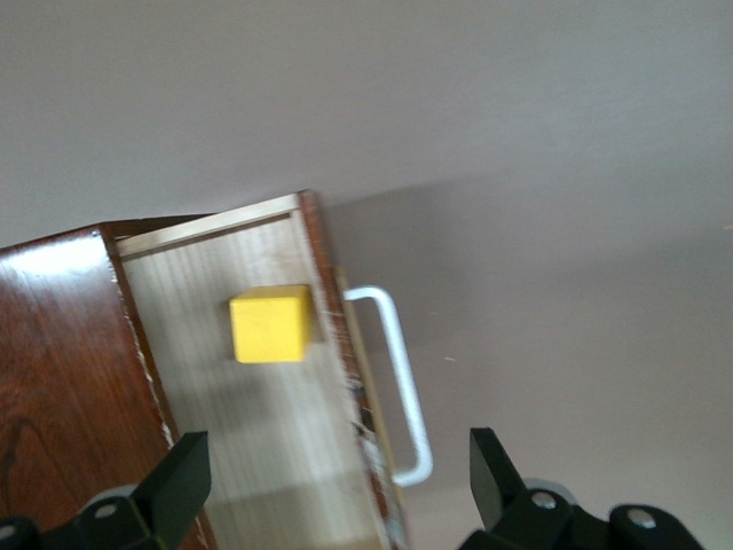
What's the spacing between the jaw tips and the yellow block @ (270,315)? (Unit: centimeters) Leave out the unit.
16.4
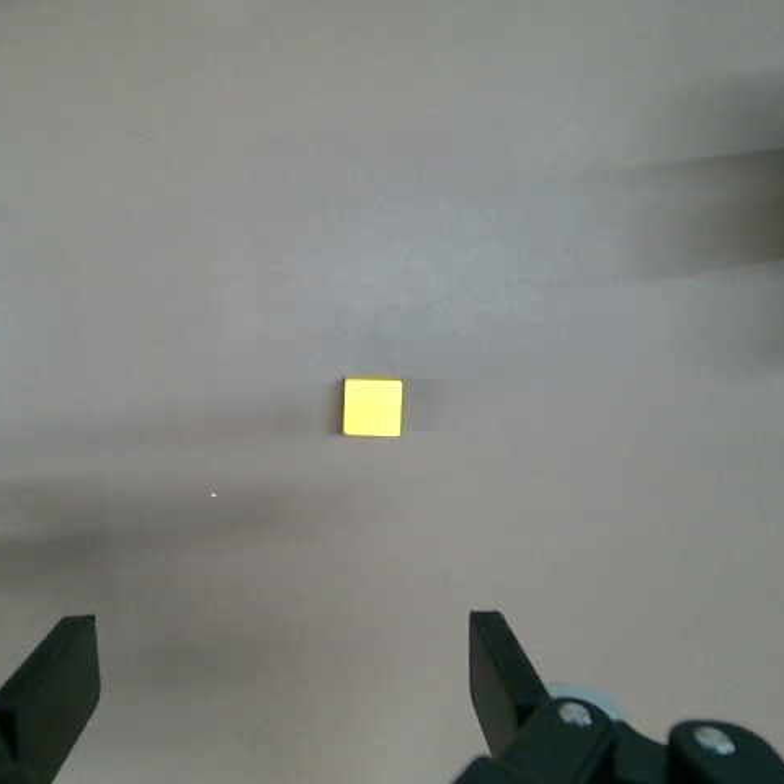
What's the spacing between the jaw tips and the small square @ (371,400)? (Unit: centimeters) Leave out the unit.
39.0
